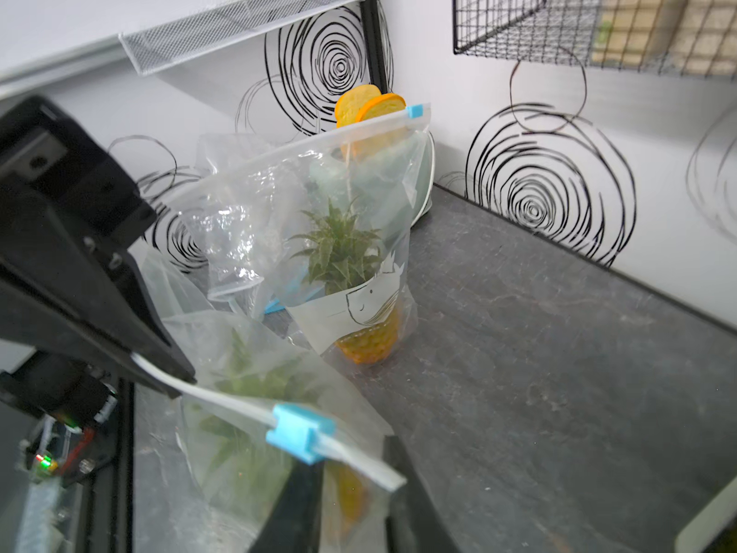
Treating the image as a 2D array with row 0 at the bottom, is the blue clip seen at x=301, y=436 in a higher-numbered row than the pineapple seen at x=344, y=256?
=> no
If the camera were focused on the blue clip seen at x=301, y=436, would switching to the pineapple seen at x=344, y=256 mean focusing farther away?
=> yes
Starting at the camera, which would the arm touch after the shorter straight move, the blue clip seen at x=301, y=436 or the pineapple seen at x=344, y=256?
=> the blue clip
